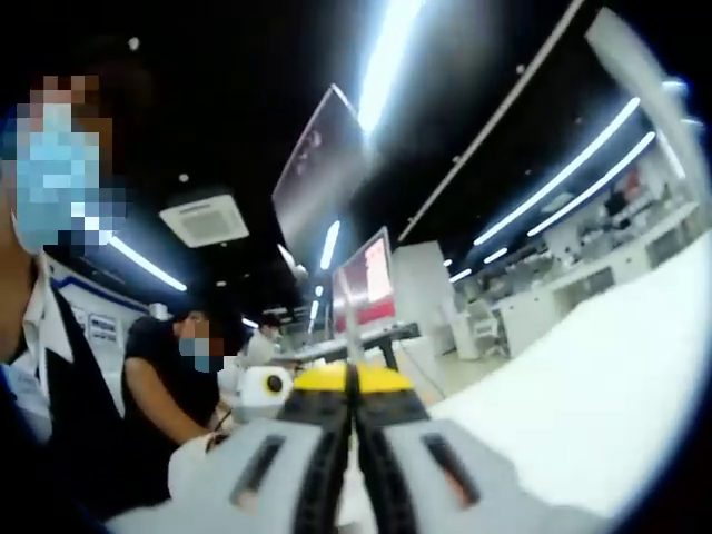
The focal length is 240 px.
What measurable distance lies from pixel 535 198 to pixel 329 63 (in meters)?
4.57

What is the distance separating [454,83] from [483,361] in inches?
134.27

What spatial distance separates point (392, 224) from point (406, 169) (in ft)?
4.65

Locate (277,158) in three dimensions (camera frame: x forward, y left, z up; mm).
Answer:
(1989, 735, 1009)

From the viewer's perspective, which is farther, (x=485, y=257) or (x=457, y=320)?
(x=485, y=257)

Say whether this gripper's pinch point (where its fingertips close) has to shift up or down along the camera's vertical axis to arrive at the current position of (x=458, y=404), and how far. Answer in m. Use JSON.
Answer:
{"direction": "down", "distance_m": 0.203}

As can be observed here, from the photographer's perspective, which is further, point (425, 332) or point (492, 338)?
point (425, 332)

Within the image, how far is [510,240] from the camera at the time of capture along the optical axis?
460.1 cm

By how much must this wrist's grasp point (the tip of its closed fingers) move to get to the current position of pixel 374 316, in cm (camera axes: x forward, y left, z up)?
(45.4, -4.0, -7.9)

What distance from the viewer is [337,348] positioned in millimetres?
412

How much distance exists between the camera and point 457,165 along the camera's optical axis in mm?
2729

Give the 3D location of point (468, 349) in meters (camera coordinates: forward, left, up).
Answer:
(3.031, -1.721, -1.294)

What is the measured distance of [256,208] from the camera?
101.15 inches

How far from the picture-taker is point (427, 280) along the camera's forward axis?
4.55m

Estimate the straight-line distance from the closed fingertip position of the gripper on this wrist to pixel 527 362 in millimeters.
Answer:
484

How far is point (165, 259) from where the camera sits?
2.94m

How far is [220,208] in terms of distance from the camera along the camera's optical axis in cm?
220.7

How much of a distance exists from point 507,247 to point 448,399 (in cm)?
544.1

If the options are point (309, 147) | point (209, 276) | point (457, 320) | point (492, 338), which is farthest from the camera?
point (209, 276)

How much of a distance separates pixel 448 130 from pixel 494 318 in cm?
241.9

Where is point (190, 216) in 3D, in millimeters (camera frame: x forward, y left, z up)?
(2117, 1839, 534)

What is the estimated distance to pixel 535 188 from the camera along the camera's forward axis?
3.37 metres

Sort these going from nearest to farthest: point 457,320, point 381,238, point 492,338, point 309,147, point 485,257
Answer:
point 381,238
point 309,147
point 492,338
point 457,320
point 485,257

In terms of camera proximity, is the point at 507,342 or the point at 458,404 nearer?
the point at 458,404

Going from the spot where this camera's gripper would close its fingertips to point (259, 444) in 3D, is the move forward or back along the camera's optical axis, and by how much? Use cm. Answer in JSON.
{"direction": "back", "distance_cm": 8.2}

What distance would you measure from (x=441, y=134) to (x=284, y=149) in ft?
5.74

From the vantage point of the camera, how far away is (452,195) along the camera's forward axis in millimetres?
3519
